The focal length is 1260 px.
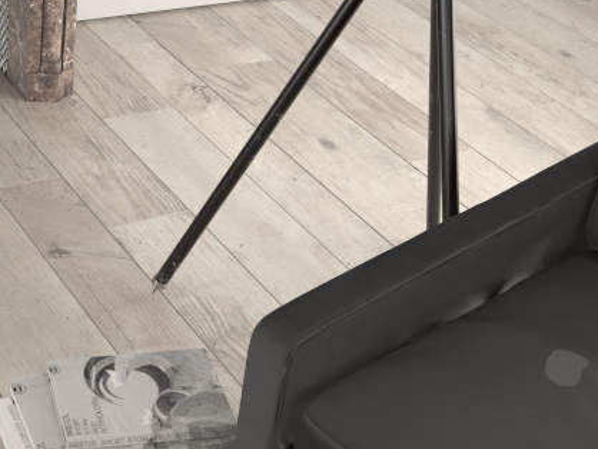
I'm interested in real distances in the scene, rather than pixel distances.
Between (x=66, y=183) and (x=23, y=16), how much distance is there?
1.71ft

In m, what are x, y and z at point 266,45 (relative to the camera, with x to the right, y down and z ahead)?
(-0.10, -0.54, 3.78)

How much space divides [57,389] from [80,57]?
1915mm

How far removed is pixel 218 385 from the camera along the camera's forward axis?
1.84 m

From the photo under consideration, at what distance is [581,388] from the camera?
66.7 inches

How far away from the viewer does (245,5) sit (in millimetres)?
4026

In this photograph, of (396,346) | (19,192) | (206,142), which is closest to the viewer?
(396,346)

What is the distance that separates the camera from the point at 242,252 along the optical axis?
2.81 meters

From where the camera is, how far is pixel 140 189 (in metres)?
2.97

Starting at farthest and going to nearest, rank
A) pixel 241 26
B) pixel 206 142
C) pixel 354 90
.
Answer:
pixel 241 26 → pixel 354 90 → pixel 206 142

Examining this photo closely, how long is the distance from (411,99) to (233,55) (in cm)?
53

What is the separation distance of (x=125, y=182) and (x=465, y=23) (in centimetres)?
159

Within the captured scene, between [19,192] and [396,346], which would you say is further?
[19,192]

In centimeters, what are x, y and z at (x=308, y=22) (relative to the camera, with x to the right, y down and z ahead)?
(3, -63, 398)

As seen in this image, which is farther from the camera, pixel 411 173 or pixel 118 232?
pixel 411 173

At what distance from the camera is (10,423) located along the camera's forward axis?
5.78 ft

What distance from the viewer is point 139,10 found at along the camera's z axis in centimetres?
382

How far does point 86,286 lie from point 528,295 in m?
1.03

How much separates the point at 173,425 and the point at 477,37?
8.43ft

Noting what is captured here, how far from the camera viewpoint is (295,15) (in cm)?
401

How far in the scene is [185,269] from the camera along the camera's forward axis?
2714 millimetres

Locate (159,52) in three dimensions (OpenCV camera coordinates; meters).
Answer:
(-0.40, -0.50, 3.63)

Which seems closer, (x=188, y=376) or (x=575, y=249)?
(x=188, y=376)
